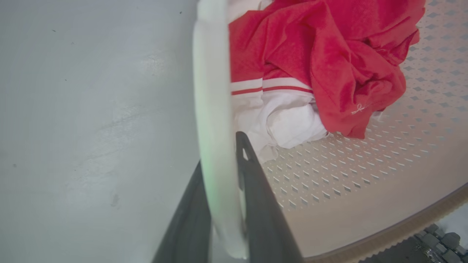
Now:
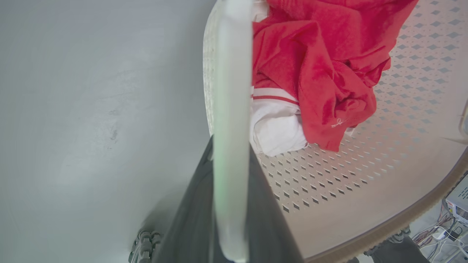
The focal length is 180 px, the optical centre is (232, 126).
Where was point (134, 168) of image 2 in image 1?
[148, 219]
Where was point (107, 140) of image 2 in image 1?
[112, 192]
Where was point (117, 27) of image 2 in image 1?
[110, 54]
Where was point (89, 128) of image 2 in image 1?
[88, 180]
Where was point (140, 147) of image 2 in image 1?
[152, 195]
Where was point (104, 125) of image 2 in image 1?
[106, 176]
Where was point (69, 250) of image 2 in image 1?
out of view
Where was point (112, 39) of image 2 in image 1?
[105, 70]
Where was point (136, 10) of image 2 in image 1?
[132, 29]
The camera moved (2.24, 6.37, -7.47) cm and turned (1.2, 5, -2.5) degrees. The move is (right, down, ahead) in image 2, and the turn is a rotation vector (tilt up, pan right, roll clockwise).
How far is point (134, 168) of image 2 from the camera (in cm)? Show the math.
Same point in image 1: (148, 219)
Lens distortion: small
Without the rotation = (148, 219) rotated by (-1.2, -5, 2.5) degrees = (123, 224)
Shift in y = 224 - 168 = 56 px
Pixels from centre = 224 - 126 = 98 px
Depth = (focal length * move down - pixels from centre * move ahead) / shift = (180 * 6.37 - 98 * (-7.47)) / 56 = (1146.6 - (-732.06)) / 56 = 1878.66 / 56 = 33.5 cm
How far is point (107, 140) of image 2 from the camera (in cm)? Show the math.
Same point in image 1: (112, 192)
Lens distortion: small
Without the rotation = (112, 192) rotated by (-1.2, -5, 2.5) degrees = (84, 195)
Shift in y = 195 - 140 = 55 px
Pixels from centre = 195 - 126 = 69 px
Depth = (focal length * move down - pixels from centre * move ahead) / shift = (180 * 6.37 - 69 * (-7.47)) / 55 = (1146.6 - (-515.43)) / 55 = 1662.03 / 55 = 30.2 cm
